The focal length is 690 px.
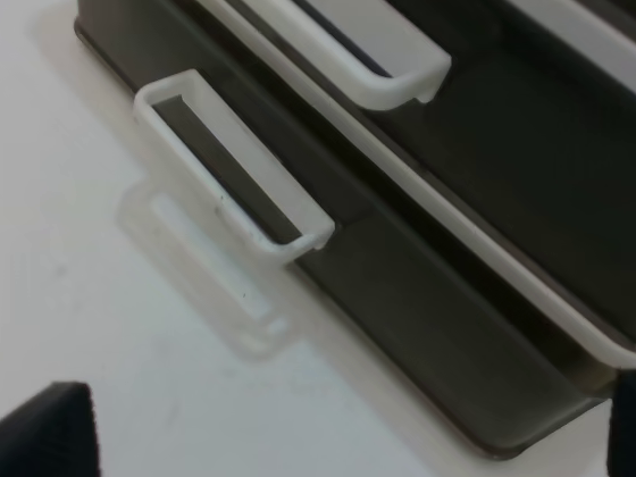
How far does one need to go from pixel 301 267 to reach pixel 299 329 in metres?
0.03

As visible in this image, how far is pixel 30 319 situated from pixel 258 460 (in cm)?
12.1

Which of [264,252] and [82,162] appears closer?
[264,252]

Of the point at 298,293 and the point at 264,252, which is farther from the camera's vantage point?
the point at 298,293

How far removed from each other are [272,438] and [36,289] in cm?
12.9

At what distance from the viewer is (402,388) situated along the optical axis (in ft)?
1.11

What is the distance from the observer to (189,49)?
32.5 cm

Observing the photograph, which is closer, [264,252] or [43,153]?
[264,252]

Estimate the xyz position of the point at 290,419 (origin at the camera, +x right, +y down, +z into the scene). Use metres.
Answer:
(-0.013, 0.082, 0.316)

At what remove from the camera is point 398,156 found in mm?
254

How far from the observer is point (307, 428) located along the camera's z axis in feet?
1.03

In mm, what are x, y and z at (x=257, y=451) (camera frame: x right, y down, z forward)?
(-27, 93, 306)

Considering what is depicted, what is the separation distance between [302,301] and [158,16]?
154 millimetres

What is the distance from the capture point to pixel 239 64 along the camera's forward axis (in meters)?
0.30

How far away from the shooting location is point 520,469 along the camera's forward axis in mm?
331

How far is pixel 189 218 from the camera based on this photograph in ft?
1.19

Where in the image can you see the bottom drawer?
(421, 315)

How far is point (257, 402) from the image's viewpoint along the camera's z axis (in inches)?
12.53
